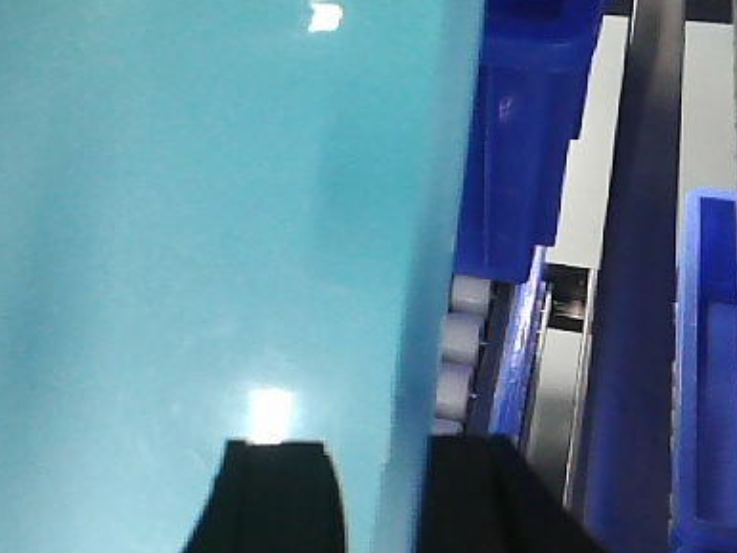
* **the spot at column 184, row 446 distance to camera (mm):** 210
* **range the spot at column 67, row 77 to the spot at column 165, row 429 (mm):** 85
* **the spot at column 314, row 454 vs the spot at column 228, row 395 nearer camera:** spot at column 314, row 454
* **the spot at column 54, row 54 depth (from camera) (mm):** 221
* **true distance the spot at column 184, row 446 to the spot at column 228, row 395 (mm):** 15
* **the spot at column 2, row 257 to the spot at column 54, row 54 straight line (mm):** 50
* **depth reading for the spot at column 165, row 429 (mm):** 209
